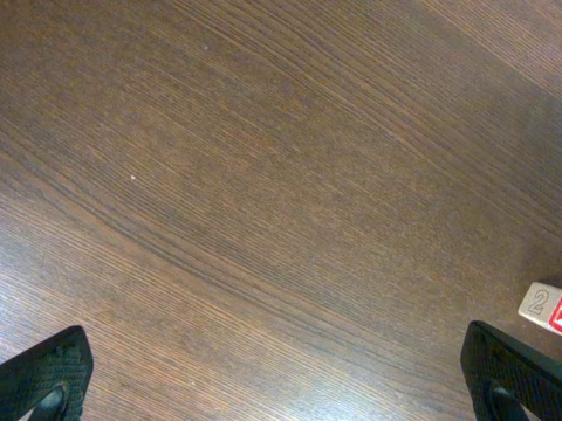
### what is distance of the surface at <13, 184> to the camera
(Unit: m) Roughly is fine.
0.26 m.

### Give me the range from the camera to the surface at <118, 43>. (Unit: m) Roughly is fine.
0.27 m.

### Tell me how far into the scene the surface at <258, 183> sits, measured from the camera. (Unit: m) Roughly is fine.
0.28 m.

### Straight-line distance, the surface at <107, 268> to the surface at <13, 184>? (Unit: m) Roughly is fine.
0.09 m.

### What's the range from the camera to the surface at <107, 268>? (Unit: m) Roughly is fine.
0.27 m.

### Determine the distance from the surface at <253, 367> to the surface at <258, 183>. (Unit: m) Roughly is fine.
0.14 m.

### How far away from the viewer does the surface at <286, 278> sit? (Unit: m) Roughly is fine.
0.29 m.

